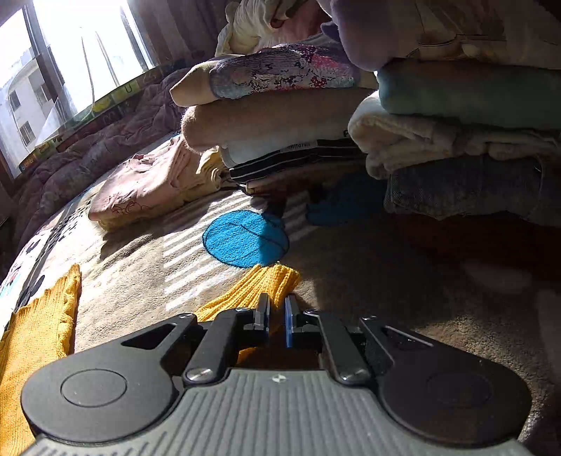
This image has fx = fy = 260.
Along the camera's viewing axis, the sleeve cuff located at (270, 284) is 15.3 cm out.
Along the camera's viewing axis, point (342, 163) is 29.0 cm out.
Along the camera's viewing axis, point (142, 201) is 36.3 cm out.
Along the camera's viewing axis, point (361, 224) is 22.1 cm out.
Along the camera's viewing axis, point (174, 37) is 118.0 cm out.
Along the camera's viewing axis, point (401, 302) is 15.3 cm out.
